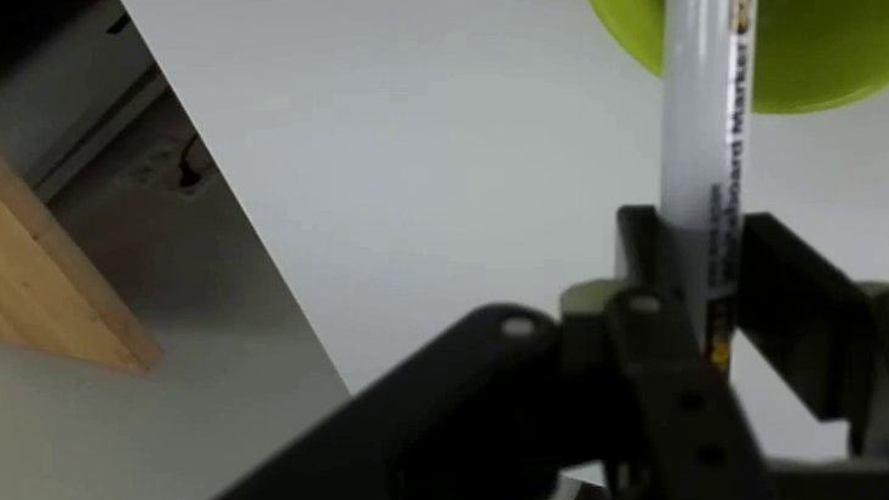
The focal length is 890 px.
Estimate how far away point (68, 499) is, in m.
0.958
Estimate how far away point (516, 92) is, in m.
0.383
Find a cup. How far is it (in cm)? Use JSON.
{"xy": [846, 3], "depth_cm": 23.0}
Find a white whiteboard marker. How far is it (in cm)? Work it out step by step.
Location: (707, 85)
Opposite edges: (661, 119), (748, 123)
Span in pixels = √((748 - 661)² + (123 - 119)²) = 87 px
Physical span ≈ 1.5 cm
Depth = focal length × physical span / span in pixels = 890 × 1.5 / 87 = 15.3 cm
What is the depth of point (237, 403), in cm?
102.2
